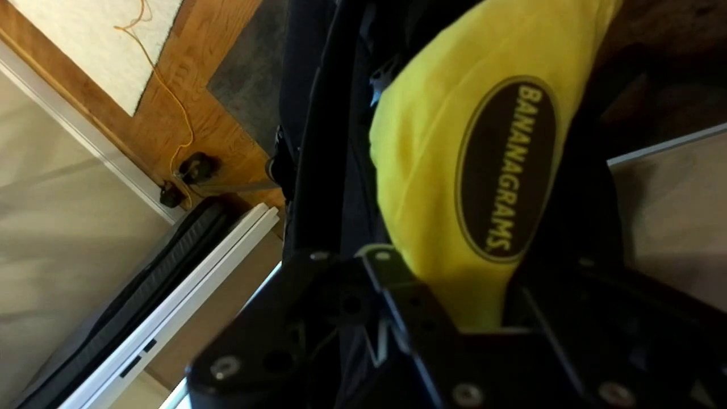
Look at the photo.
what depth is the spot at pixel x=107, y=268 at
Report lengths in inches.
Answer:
111.1 inches
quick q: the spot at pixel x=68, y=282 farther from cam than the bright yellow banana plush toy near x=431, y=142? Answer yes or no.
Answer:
yes
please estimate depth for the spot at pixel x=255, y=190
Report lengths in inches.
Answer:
98.6 inches
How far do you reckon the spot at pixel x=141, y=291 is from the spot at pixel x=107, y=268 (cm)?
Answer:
82.8 centimetres
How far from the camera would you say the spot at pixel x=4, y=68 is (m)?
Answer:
2.754 metres
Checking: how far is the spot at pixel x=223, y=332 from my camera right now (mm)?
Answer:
93 millimetres
